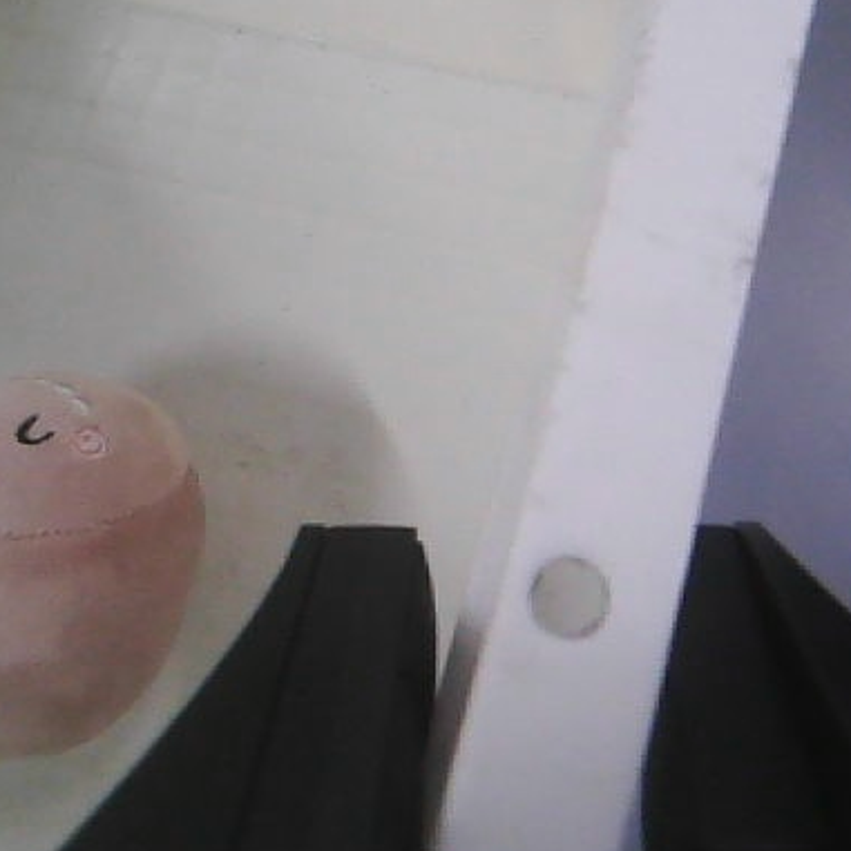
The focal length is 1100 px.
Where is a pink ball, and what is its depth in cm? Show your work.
Pixel: (52, 501)
Opposite edges: (40, 378), (40, 753)
Apparent span = 753 - 378 = 375 px
Physical span ≈ 8.7 cm
Distance = focal length · physical span / apparent span = 1100 · 8.7 / 375 = 25.5 cm
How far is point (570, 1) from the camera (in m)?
0.280
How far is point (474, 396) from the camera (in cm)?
32.2
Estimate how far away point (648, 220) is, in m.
0.096
